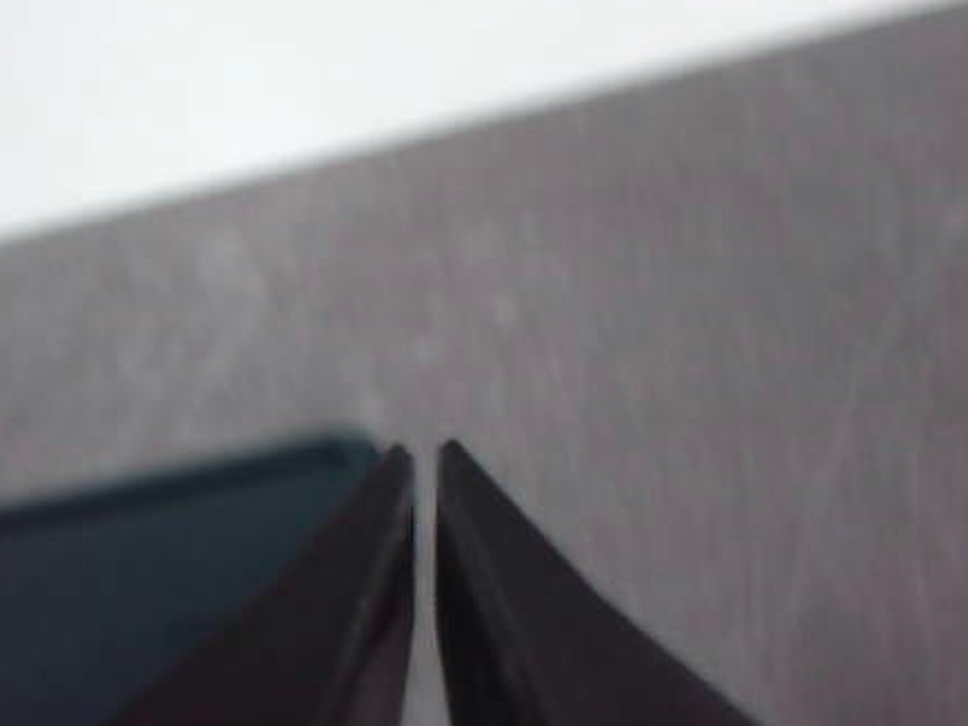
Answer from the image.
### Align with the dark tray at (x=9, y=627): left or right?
left

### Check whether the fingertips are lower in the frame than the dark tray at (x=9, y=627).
no

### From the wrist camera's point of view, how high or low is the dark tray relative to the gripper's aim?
down by 20.6 cm

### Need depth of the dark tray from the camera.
38.4 cm

